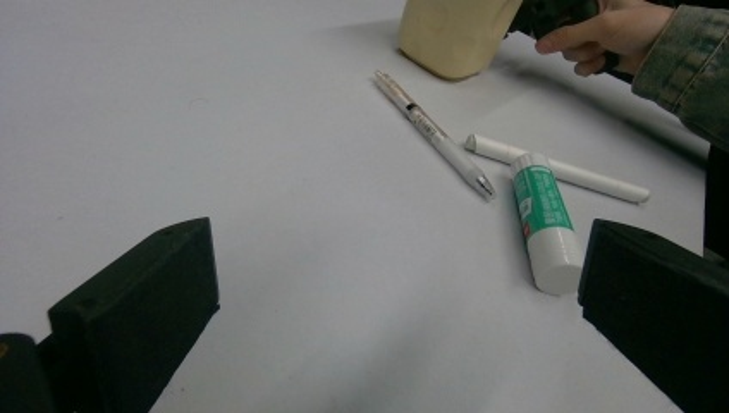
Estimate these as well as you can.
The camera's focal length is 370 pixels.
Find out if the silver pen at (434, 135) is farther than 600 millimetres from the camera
no
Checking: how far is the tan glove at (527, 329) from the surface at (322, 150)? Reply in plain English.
I can't answer that: there isn't a tan glove in the photo.
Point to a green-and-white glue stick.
(544, 214)
